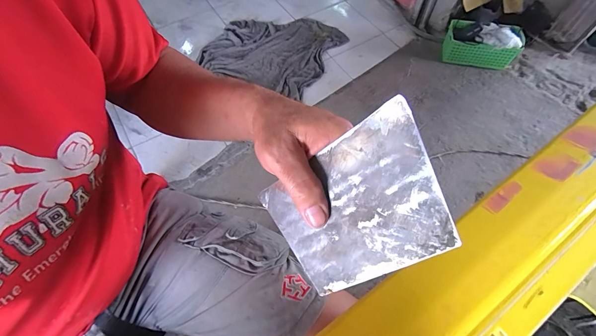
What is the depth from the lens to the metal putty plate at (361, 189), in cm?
22.2
